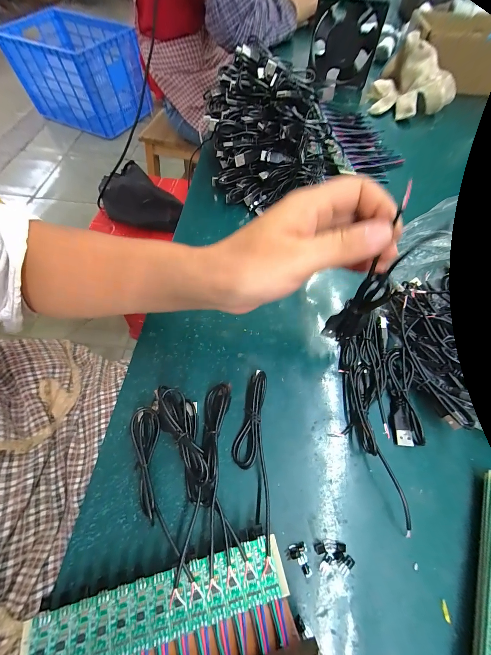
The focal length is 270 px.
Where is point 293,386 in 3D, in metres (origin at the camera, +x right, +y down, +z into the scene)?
(0.046, 0.057, 0.258)

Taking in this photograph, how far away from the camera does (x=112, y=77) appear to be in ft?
5.309

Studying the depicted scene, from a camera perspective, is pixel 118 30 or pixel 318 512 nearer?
pixel 318 512

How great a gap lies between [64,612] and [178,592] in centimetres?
7.4

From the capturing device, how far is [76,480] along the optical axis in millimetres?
290

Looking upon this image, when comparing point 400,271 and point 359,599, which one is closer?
point 359,599

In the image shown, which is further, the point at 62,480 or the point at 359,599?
the point at 62,480

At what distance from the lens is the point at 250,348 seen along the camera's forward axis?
0.902 feet

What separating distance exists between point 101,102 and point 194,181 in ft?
5.999

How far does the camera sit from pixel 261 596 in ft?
0.577

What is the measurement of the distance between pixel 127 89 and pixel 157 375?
2168 millimetres

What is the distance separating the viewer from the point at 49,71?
155.3cm

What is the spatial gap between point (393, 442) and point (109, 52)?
2.489 m

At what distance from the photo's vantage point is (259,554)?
186 millimetres

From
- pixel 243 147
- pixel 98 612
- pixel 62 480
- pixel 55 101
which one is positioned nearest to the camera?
pixel 98 612

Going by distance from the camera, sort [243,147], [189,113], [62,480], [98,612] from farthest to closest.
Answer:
[189,113] > [243,147] > [62,480] > [98,612]

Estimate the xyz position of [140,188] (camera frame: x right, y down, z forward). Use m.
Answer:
(-0.246, -0.325, 0.620)

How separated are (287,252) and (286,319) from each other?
0.136m

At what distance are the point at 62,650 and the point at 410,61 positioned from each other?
859mm

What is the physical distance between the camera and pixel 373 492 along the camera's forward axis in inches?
8.64

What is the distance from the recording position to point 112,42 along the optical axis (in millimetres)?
1542

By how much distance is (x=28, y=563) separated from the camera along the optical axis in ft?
0.826

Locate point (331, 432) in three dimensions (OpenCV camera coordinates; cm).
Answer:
(7.7, 9.3, 23.8)
